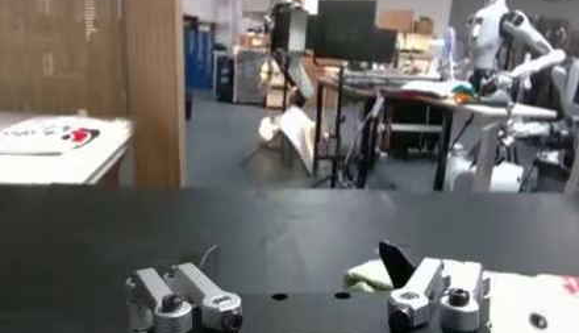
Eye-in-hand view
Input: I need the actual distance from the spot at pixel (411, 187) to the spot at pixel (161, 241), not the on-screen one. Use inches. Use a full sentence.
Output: The spot at pixel (411, 187) and the spot at pixel (161, 241) are 114.4 inches apart.
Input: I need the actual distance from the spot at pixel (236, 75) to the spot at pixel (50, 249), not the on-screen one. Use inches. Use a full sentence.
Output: The spot at pixel (236, 75) and the spot at pixel (50, 249) are 240.2 inches apart.
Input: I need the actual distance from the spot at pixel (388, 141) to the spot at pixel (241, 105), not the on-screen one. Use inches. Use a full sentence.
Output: The spot at pixel (388, 141) and the spot at pixel (241, 105) are 105.7 inches apart.
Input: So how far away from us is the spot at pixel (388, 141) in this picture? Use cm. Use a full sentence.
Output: Relative to the camera, the spot at pixel (388, 141) sits at a depth of 414.0 centimetres.
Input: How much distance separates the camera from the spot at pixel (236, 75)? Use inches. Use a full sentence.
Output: The spot at pixel (236, 75) appears at a camera distance of 250.5 inches.
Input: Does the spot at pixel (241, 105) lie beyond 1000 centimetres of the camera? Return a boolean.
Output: False
